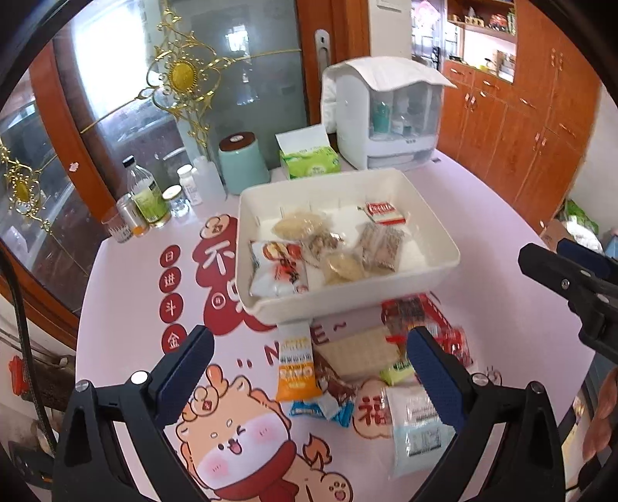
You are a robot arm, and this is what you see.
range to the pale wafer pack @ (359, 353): 11.0 inches
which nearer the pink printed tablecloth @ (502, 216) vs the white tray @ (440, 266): the white tray
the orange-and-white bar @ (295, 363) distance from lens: 10.3 inches
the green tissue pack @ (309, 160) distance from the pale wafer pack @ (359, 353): 16.4 inches
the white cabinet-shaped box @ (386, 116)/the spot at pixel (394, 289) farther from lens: the white cabinet-shaped box @ (386, 116)
